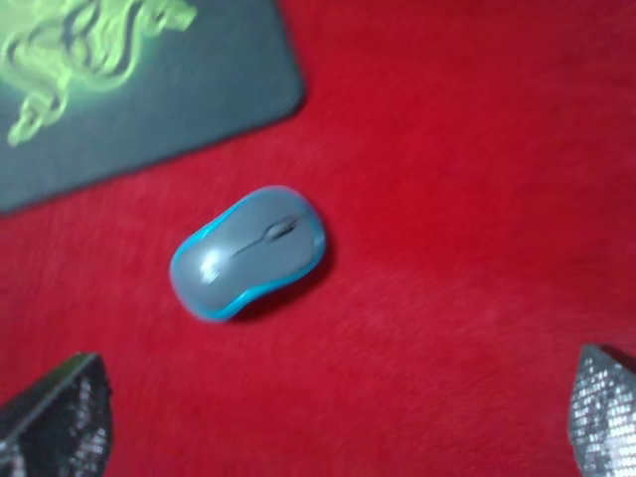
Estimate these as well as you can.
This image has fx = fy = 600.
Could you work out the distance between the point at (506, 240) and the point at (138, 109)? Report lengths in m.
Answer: 0.250 meters
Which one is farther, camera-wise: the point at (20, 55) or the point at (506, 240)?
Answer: the point at (20, 55)
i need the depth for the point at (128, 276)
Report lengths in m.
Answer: 0.402 meters
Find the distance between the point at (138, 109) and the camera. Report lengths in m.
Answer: 0.403 meters
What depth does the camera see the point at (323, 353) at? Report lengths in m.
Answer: 0.378 meters
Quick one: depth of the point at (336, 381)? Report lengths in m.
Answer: 0.376 meters
